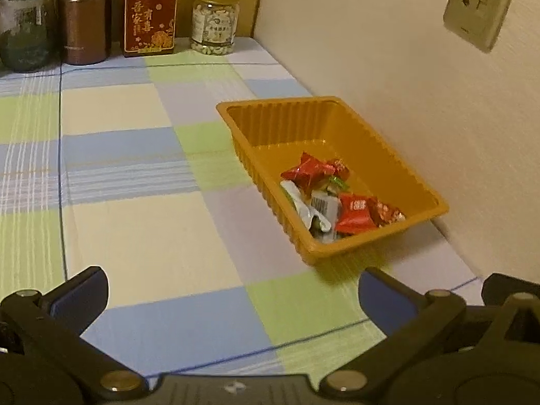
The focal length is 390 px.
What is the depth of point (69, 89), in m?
0.629
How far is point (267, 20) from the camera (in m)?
0.849
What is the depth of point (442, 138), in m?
0.463
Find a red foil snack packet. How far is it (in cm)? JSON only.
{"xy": [357, 207], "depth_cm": 42.3}
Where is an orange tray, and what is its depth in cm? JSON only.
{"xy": [271, 130], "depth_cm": 56.2}
